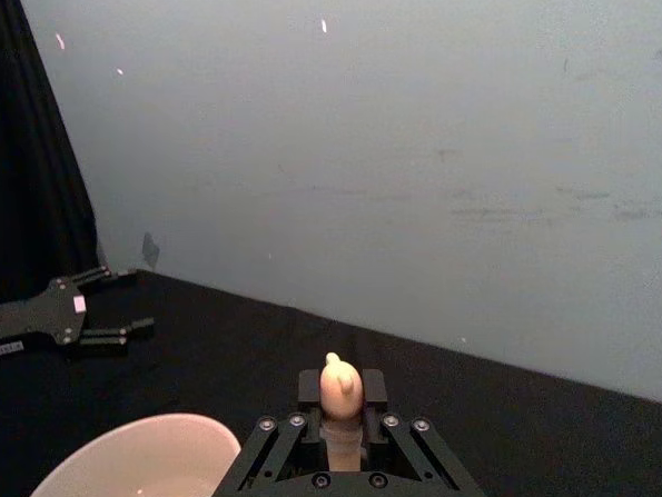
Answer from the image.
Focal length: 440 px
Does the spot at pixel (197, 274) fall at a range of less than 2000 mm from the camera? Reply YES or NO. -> YES
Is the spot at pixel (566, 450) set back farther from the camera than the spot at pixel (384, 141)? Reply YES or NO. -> NO
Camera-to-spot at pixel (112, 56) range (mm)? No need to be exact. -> Around 721 mm.
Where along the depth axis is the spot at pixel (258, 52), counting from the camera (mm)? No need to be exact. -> 534 mm or so.
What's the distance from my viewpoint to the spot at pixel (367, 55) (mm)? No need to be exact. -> 450 mm.
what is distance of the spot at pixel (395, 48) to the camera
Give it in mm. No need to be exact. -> Close to 431 mm.
